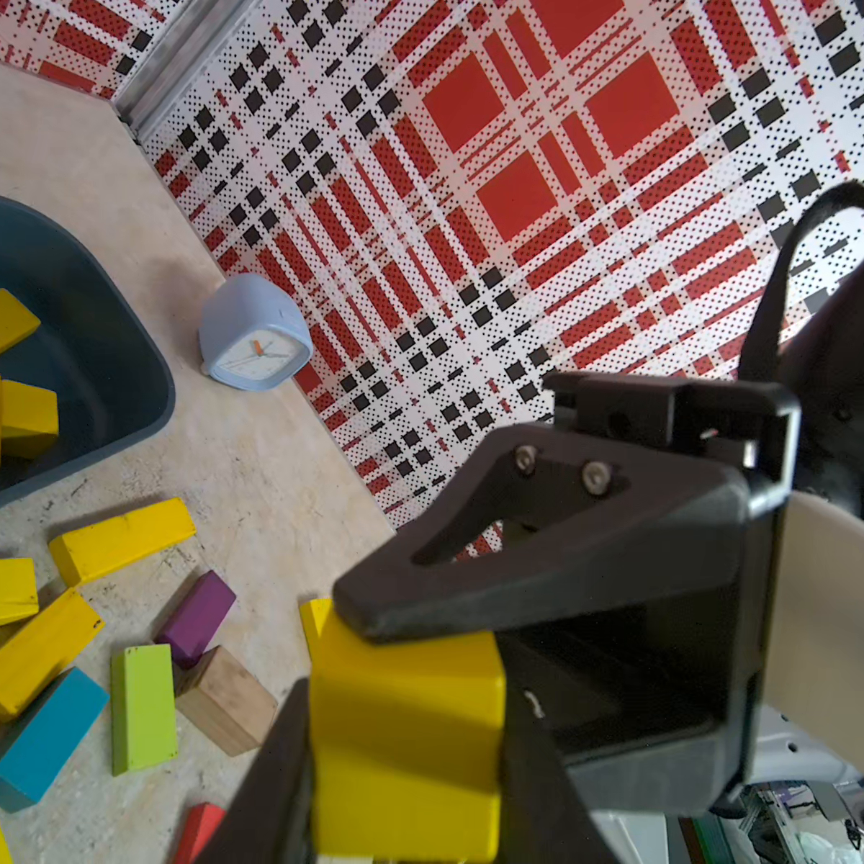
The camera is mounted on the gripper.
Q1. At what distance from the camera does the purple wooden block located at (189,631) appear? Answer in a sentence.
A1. It's about 32.4 centimetres away.

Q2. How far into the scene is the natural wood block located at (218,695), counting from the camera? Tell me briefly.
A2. 30.3 centimetres from the camera.

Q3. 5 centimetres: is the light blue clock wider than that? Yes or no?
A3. yes

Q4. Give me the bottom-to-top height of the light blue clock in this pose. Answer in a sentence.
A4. It stands 9.8 centimetres high.

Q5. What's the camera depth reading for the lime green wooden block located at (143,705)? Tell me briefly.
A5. Depth: 27.9 centimetres.

